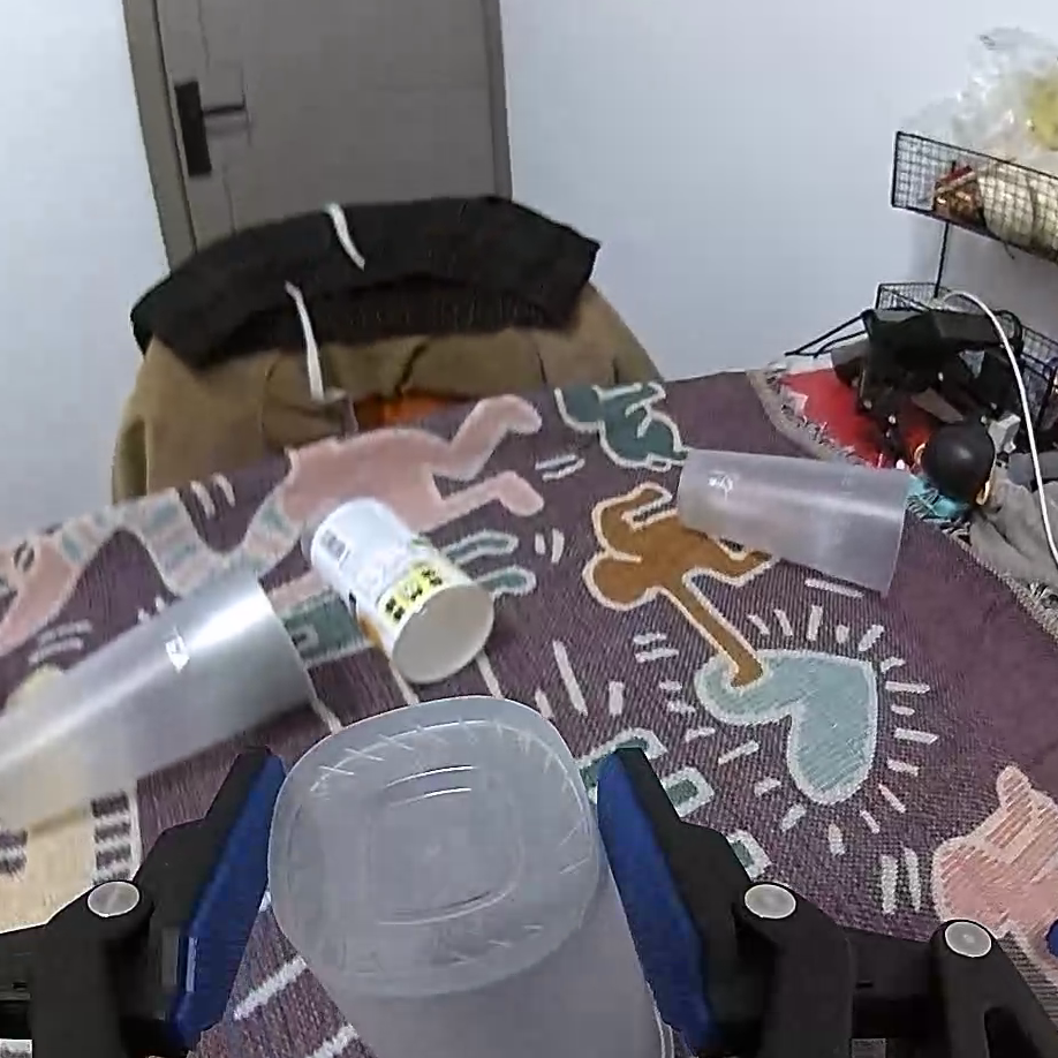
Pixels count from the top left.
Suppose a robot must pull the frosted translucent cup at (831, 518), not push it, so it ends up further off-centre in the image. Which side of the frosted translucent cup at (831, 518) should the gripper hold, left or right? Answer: right
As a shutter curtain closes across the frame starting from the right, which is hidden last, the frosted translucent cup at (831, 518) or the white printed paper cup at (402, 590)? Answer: the white printed paper cup
